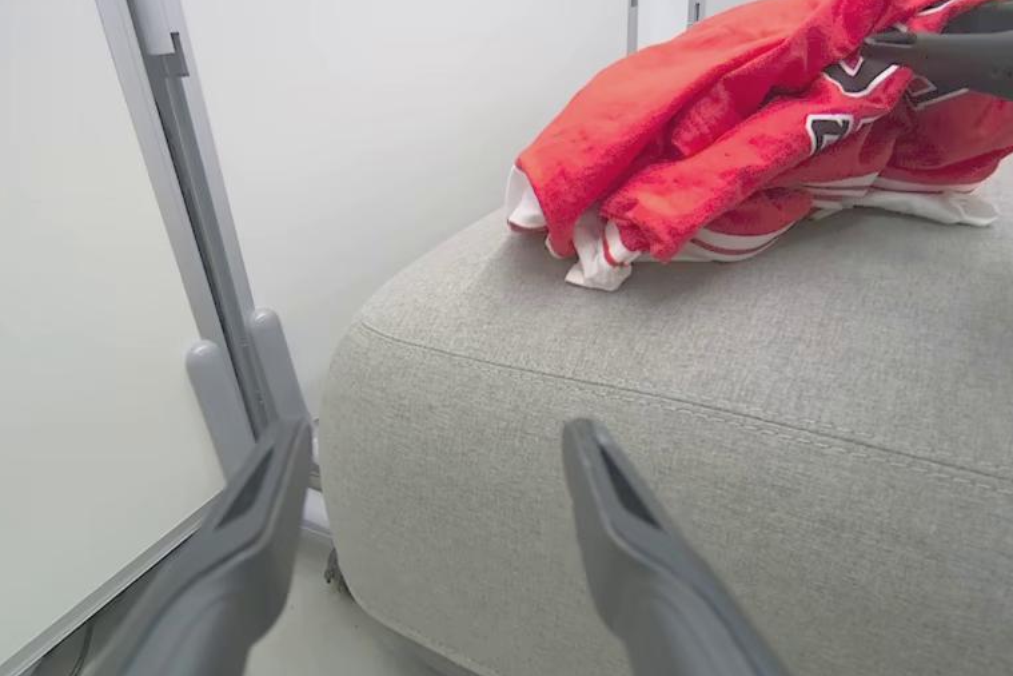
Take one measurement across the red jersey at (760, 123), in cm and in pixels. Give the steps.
Real span ≈ 12.2 cm
Opposite edges: (740, 4), (780, 235)
Apparent span = √((780 − 740)² + (235 − 4)²) = 234 px
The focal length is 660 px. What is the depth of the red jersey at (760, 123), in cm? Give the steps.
Distance from the camera = focal length × real span ÷ apparent span = 660 × 12.2 ÷ 234 = 34.4 cm
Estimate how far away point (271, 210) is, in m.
0.684
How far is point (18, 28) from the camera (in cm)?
45.1
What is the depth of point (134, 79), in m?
0.531
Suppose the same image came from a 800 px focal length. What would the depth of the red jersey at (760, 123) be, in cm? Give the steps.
Distance from the camera = focal length × real span ÷ apparent span = 800 × 12.2 ÷ 234 = 41.7 cm
